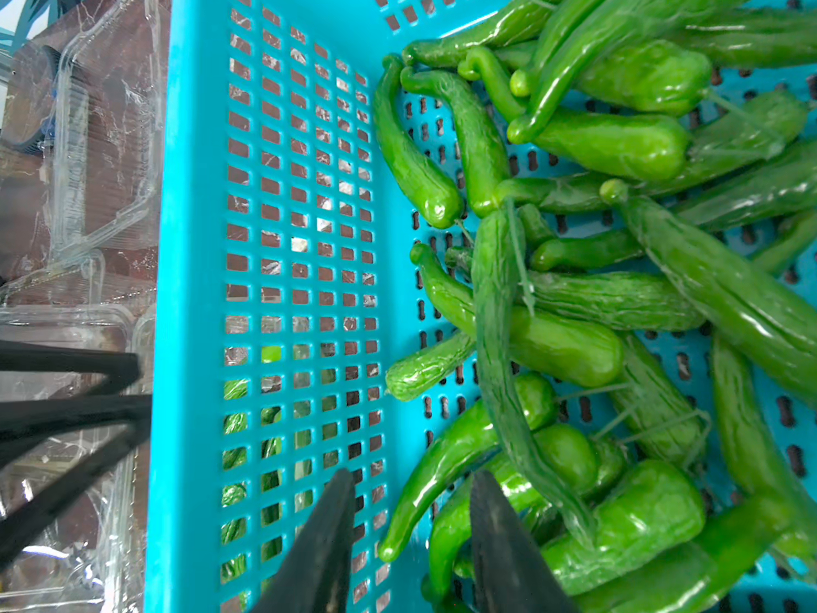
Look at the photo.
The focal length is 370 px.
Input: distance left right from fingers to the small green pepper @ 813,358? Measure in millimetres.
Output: Something like 115 millimetres to the right.
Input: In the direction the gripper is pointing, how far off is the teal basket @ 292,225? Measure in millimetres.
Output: 91 millimetres from the fingertips.
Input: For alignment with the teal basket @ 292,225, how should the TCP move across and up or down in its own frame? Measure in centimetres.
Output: It's 5.2 centimetres to the left and 3.4 centimetres up.
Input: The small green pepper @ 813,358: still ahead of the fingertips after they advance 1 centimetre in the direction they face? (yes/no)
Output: yes
